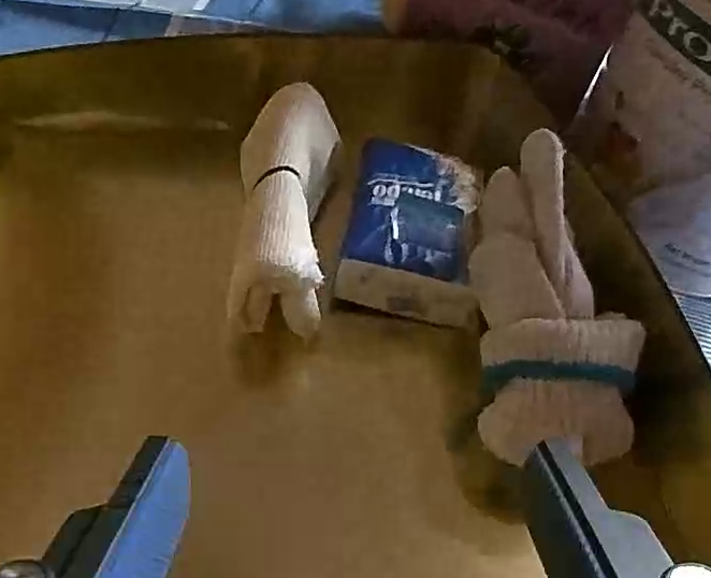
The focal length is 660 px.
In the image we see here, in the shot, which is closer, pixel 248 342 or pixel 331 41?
pixel 248 342

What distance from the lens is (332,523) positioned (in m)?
0.198

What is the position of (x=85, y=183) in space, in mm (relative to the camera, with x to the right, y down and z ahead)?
(-122, -47, 278)

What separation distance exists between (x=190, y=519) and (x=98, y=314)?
0.291 feet

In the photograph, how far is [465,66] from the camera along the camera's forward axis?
31.1cm

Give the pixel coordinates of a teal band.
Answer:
[561, 374]

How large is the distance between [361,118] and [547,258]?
0.140 metres

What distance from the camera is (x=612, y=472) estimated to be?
0.217 metres

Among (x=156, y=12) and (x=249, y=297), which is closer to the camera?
(x=249, y=297)

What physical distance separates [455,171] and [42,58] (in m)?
0.195

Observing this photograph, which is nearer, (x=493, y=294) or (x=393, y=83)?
(x=493, y=294)

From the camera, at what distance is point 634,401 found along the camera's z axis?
0.723 ft

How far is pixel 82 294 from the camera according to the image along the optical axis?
0.240 metres

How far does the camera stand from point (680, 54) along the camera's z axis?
23.6cm

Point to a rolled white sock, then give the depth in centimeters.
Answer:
(278,211), 22.4 centimeters

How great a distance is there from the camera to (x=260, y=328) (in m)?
0.237

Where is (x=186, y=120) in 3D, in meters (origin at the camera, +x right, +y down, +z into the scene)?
(-0.082, -0.082, 0.308)

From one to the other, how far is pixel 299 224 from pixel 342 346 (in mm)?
50

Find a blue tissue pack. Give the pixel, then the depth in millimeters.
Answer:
(406, 224), 244 millimeters

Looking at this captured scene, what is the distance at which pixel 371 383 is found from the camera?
0.234 metres
